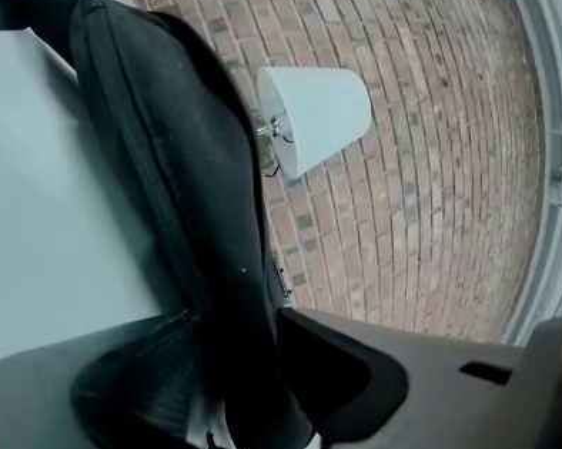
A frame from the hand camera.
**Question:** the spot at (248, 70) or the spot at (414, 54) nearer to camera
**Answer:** spot at (248, 70)

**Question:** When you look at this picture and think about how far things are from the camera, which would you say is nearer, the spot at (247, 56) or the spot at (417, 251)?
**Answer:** spot at (247, 56)

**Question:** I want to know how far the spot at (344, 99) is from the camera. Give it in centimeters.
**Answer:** 32.8

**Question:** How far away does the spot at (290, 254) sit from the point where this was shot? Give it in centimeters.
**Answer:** 62.5

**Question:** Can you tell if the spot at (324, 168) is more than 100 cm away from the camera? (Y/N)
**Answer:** N

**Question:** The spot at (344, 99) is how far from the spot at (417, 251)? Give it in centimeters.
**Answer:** 63.2

